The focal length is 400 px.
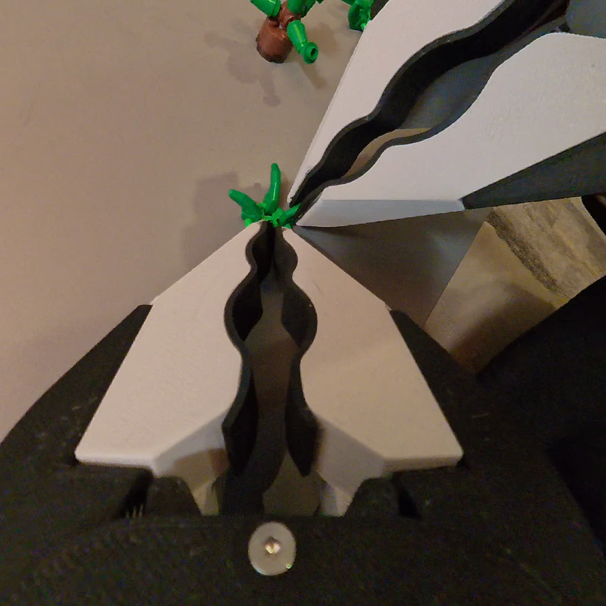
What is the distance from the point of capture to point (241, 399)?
0.075m

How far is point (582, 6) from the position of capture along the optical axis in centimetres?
9.7

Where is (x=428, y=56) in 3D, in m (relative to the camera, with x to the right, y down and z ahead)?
(0.032, -0.065, 0.103)

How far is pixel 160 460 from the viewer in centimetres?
6.5

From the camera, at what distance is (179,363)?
81 millimetres

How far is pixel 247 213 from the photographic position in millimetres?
143

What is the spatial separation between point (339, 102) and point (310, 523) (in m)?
0.111

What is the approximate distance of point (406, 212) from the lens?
0.384 feet

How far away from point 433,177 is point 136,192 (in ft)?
0.315

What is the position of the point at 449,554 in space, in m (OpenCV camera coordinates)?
(0.018, 0.031, 0.053)

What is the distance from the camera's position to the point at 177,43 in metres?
0.151

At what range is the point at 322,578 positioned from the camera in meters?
0.050

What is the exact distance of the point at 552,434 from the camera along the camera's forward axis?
17.7cm

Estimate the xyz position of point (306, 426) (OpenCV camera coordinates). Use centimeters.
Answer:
(0.0, 2.2, 7.5)
